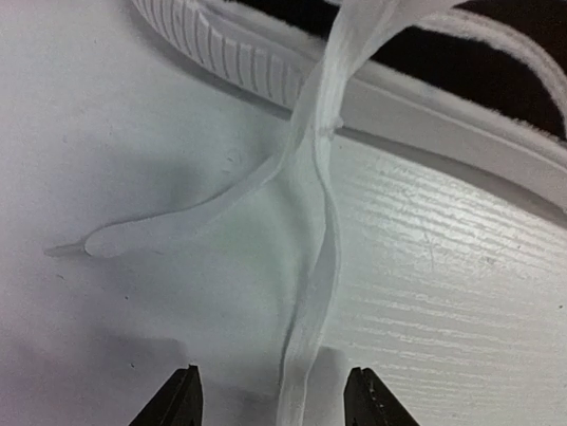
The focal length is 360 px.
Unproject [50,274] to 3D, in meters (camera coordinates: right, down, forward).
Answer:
(-0.087, 0.024, 0.115)

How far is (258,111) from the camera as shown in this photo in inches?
4.37

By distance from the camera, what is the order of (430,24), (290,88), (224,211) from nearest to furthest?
(430,24) < (290,88) < (224,211)

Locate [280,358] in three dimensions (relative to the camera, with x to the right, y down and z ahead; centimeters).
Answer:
(-0.1, 4.7, 11.0)

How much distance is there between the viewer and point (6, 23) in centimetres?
11.8

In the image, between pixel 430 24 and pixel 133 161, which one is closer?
pixel 430 24

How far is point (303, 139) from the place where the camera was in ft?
0.358

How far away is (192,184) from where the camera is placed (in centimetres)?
11.2

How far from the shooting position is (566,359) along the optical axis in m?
0.104

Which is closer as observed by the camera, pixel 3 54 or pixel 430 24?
pixel 430 24

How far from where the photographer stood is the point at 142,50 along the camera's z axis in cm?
11.4

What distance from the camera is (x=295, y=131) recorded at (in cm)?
11.0

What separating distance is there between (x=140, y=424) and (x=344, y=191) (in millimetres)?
85

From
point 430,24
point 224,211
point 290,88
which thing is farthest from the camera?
point 224,211

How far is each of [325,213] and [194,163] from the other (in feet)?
0.145

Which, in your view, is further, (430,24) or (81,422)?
(81,422)

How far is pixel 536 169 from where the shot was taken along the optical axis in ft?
0.260

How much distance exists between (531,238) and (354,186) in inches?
2.66

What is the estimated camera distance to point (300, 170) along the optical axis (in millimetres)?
110

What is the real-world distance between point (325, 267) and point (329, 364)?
0.032 meters

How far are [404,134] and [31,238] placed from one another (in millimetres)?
137

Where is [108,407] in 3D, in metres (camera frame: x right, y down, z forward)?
(-0.066, 0.075, 0.113)

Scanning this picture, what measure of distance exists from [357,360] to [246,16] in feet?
0.345
